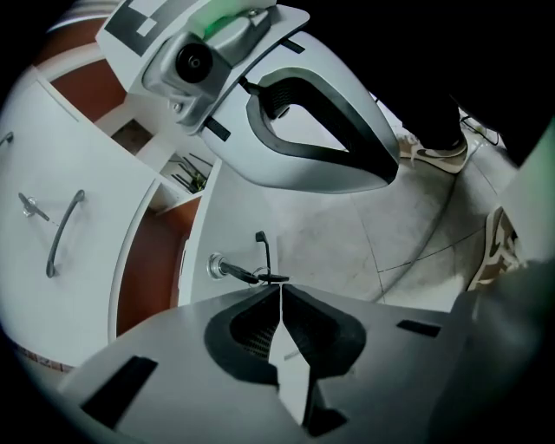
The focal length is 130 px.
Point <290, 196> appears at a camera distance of 14.7 in.
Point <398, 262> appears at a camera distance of 7.1 in.
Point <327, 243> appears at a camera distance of 10.5 in.
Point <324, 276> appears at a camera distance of 9.5 in.
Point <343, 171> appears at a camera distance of 2.8 in.
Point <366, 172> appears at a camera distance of 2.8 in.
